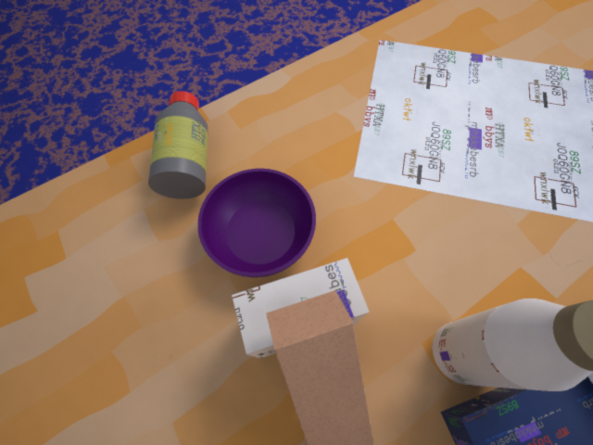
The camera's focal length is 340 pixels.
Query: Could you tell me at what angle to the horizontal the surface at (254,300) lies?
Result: ~0°.
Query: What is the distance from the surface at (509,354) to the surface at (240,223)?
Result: ~23 cm.
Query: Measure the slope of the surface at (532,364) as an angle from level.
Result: ~69°.
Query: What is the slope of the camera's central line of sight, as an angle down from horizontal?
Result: ~66°.
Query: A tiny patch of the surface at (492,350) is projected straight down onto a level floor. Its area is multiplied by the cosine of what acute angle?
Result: ~90°.
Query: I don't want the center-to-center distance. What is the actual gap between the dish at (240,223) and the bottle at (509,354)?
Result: ~13 cm.
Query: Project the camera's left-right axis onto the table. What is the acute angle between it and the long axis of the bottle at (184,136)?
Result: ~86°.
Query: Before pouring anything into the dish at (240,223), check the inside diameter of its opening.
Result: ~10 cm.
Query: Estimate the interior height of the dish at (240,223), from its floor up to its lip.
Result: ~3 cm.
